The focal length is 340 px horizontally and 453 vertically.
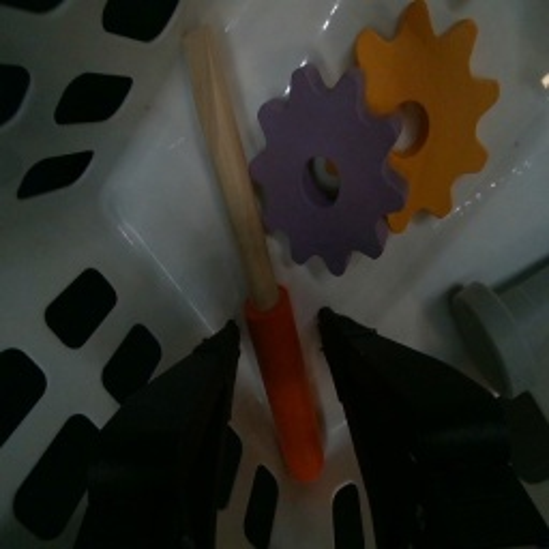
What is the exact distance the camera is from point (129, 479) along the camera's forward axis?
68 millimetres

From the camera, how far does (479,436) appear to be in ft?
0.236

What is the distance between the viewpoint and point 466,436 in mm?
72
